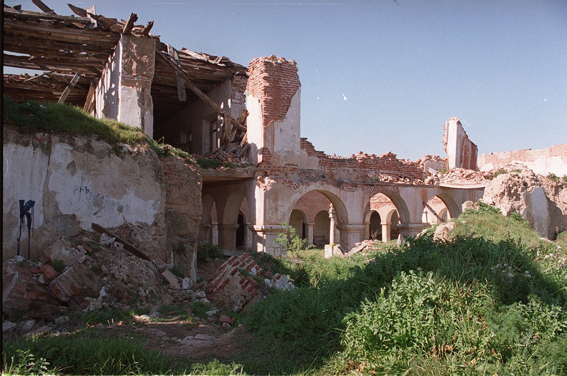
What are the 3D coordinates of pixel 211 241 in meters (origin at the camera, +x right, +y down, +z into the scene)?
(-3.67, 2.74, 22.05)

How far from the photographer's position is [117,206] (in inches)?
332

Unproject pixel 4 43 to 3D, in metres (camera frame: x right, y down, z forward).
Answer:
(-7.46, -3.87, 11.57)

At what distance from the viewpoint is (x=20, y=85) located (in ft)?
49.3

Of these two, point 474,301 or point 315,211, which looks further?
point 315,211

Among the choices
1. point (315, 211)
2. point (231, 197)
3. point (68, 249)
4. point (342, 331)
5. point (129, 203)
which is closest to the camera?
point (342, 331)

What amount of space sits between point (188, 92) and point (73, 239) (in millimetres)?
10109

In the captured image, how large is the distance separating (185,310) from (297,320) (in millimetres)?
2442

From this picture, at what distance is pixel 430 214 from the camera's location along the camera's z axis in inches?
925

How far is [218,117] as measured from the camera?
15820mm

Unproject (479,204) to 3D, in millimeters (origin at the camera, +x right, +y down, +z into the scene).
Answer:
(5384, 453, 11867)

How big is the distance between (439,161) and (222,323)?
563 inches

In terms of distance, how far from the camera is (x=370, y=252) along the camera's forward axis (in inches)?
409

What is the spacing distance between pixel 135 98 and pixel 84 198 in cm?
434

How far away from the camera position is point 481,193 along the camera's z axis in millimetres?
18531

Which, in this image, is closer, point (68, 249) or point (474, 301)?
point (474, 301)

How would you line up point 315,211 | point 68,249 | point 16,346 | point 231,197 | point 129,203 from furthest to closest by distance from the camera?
point 315,211 > point 231,197 > point 129,203 > point 68,249 > point 16,346

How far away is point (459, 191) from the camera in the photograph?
18266 mm

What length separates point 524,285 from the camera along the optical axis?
17.5 feet

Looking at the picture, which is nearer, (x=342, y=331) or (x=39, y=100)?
(x=342, y=331)

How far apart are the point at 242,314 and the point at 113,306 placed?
209 cm

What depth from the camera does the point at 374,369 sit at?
4590 mm

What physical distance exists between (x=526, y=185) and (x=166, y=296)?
1018 cm
